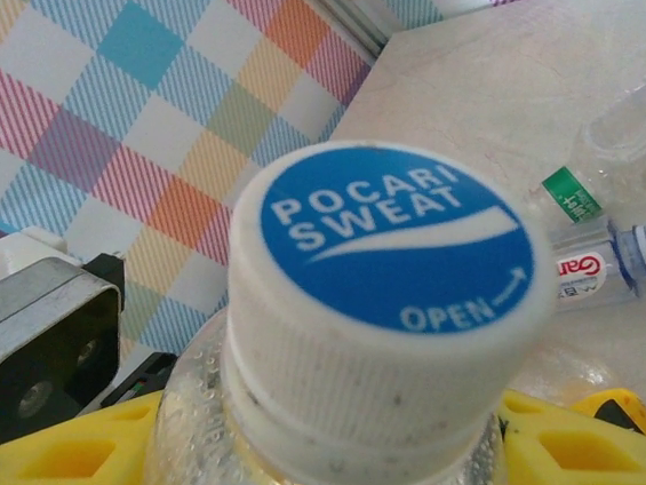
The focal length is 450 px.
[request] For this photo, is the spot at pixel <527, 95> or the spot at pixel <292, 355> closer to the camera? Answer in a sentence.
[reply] It looks like the spot at pixel <292, 355> is nearer.
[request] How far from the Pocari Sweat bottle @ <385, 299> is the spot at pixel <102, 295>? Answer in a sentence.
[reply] I'd say 11.0 cm.
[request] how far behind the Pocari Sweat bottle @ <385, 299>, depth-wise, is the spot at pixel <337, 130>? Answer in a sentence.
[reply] That's about 65.9 cm.
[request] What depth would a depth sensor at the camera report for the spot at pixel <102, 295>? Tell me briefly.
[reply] Maybe 13.2 cm.
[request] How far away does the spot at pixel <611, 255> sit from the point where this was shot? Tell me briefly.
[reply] 26.0 cm from the camera.
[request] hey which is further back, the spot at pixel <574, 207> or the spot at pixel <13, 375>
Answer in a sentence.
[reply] The spot at pixel <574, 207> sits farther back.
